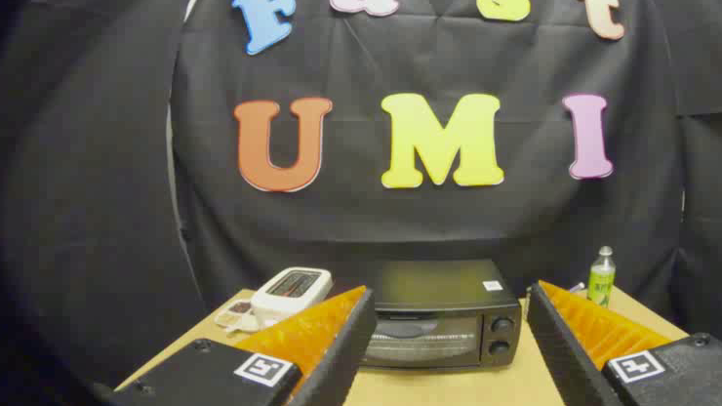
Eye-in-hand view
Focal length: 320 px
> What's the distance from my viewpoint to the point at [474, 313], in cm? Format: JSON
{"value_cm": 44.5}
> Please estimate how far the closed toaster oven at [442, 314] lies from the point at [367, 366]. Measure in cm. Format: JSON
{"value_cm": 21.5}
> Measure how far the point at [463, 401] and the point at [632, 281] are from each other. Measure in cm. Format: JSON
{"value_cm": 83.0}
